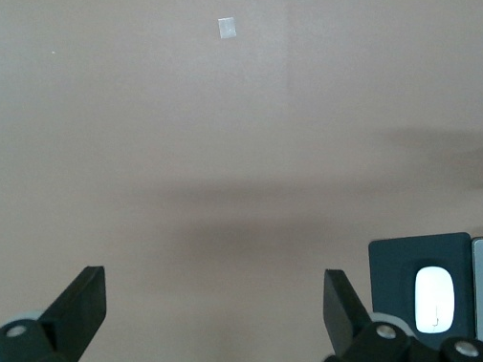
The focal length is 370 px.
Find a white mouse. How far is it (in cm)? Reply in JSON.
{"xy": [434, 294], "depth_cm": 58.2}
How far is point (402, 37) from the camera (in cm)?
55.7
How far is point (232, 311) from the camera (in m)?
0.62
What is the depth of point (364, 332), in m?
0.11
